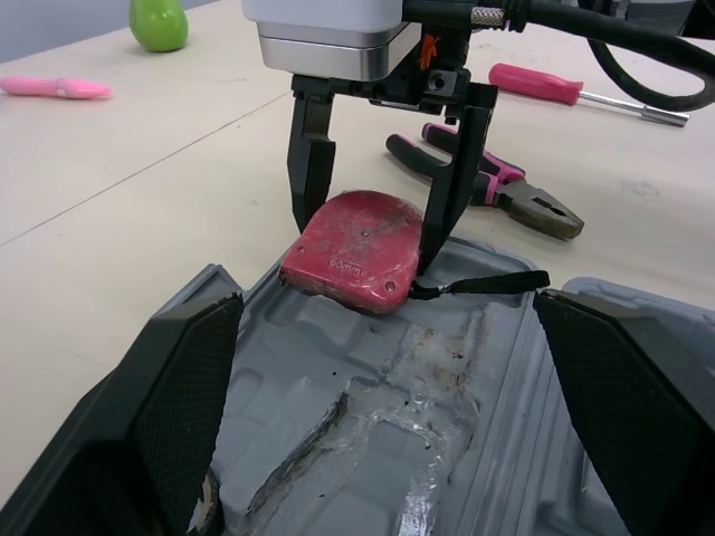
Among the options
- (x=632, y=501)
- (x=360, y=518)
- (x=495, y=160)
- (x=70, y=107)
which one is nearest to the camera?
(x=632, y=501)

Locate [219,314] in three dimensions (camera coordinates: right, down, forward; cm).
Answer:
(-2.7, 0.9, 8.7)

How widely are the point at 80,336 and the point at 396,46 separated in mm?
194

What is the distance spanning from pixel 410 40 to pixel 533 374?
128 millimetres

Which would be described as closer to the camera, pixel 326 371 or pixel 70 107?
pixel 326 371

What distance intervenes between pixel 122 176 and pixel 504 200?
276 mm

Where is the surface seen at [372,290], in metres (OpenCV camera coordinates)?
(0.007, 0.010, 0.193)

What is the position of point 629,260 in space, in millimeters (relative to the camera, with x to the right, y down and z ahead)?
(147, -4, 234)

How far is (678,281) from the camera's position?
0.22 meters

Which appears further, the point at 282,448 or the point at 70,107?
the point at 70,107

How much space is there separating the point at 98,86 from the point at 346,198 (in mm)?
373

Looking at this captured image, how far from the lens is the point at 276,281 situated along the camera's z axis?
21.0 cm

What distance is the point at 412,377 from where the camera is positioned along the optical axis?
0.573 feet

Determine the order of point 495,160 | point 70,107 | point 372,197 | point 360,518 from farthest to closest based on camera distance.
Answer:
1. point 70,107
2. point 495,160
3. point 372,197
4. point 360,518

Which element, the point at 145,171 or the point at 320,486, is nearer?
the point at 320,486

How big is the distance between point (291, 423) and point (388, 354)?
48 mm

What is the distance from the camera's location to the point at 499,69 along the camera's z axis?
0.43m

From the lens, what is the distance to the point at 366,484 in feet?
0.47

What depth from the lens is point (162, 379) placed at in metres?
0.06

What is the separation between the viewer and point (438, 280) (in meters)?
0.22

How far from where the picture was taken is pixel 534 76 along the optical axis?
41.4 centimetres

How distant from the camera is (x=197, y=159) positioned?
346mm

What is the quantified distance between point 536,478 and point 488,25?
0.462ft
